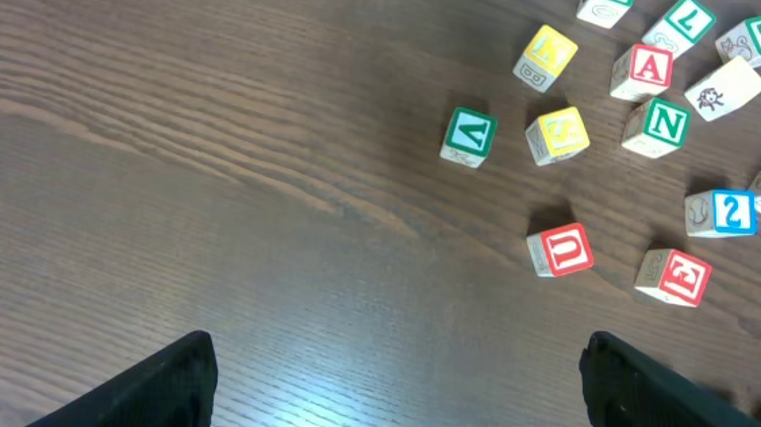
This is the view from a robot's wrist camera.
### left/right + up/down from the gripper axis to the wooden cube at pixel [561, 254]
right 110 mm, then down 86 mm

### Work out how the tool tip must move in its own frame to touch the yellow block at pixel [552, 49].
right 112 mm, then up 33 mm, then forward 258 mm

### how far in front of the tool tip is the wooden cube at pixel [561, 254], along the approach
175 mm

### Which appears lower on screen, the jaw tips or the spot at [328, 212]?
the jaw tips

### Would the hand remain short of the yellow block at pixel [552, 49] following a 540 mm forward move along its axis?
nope

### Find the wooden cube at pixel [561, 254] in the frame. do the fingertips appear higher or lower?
lower

